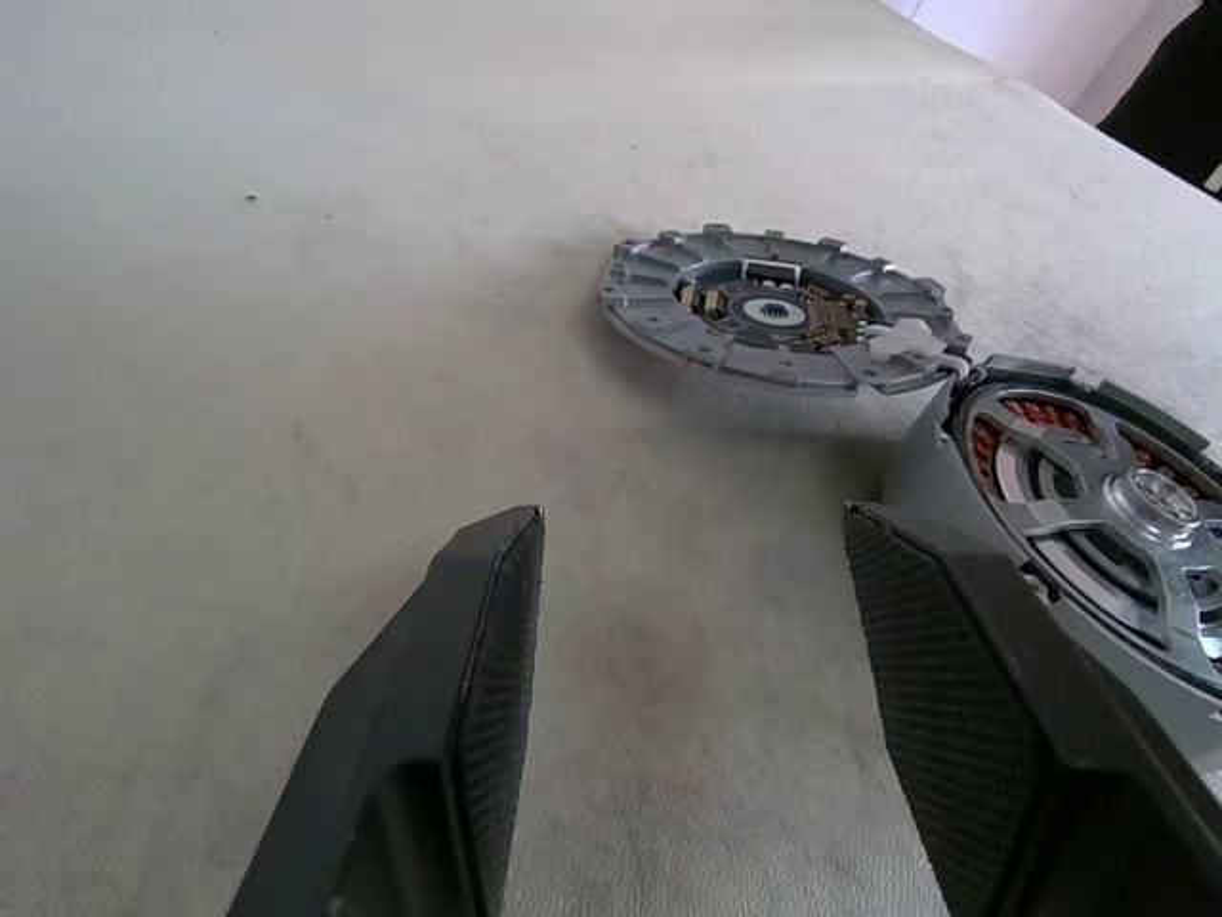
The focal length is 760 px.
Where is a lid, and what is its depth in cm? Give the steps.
Location: (774, 310)
Edge pixels: (608, 272), (965, 346)
Span in pixels = sqrt((965 - 608)**2 + (346 - 272)**2) = 365 px
Actual span ~ 8.6 cm
Depth = focal length * actual span / span in pixels = 760 * 8.6 / 365 = 17.9 cm
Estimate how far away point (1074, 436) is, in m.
0.149
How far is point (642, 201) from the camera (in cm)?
23.6
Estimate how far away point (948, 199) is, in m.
0.300
